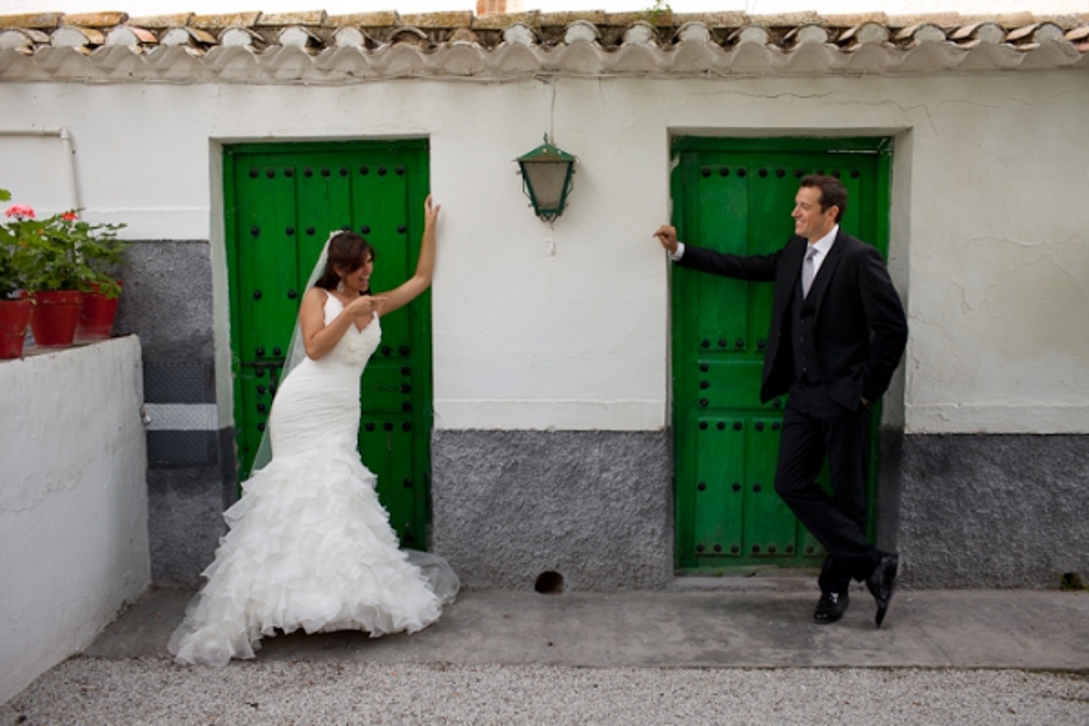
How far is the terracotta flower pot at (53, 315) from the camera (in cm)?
418.8
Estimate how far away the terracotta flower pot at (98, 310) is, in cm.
445.7
